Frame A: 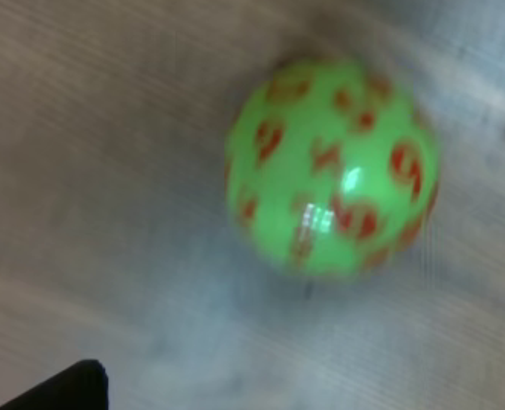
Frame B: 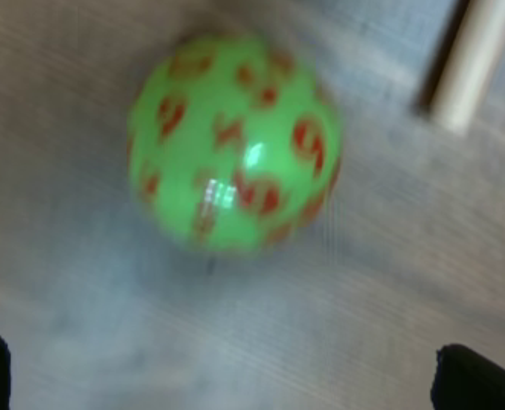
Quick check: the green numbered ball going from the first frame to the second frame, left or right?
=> left
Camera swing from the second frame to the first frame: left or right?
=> left
